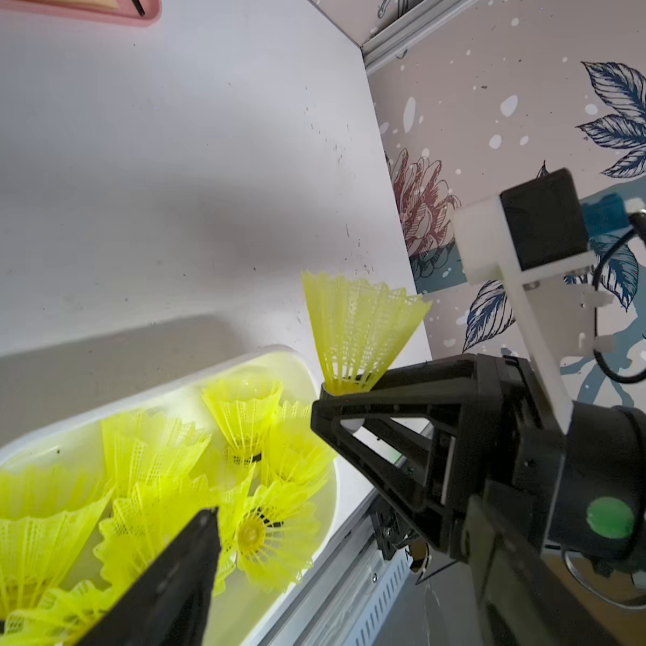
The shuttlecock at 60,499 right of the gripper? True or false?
false
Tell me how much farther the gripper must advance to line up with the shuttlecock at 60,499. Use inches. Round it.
I'd say 3 in.
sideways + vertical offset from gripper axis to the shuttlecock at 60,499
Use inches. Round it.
Move the gripper 7 in left and 4 in down.
